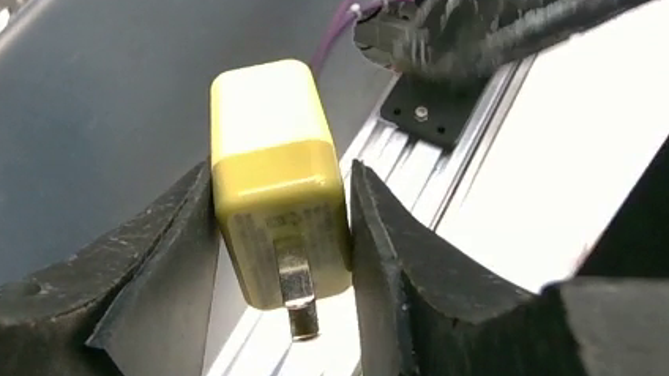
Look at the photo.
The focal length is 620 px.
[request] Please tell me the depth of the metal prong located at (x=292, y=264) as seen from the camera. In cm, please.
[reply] 13.0 centimeters.
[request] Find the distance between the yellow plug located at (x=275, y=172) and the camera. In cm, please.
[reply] 12.4 centimeters.
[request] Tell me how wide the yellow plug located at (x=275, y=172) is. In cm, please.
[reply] 2.6 centimeters.
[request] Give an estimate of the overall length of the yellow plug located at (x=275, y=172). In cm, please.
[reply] 6.3 centimeters.
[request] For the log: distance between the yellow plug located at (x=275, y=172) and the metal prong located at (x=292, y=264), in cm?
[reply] 2.1 centimeters.
